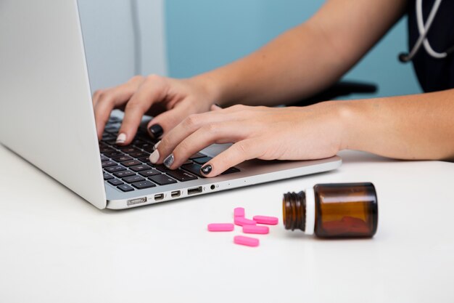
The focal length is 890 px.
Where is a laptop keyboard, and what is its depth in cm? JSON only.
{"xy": [138, 163], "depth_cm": 79.2}
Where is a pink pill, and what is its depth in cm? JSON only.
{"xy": [220, 227], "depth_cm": 64.8}
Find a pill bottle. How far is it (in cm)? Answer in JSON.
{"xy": [333, 210], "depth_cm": 60.9}
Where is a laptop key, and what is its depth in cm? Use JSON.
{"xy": [181, 175], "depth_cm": 74.9}
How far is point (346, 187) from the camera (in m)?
0.614
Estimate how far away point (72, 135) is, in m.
0.674
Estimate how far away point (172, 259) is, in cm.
60.4
